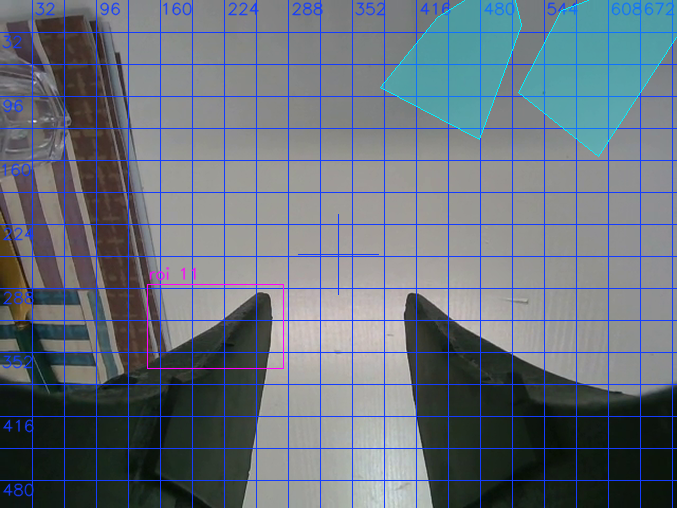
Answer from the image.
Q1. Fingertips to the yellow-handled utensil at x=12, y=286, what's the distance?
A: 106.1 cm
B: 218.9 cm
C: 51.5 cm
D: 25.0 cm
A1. D: 25.0 cm

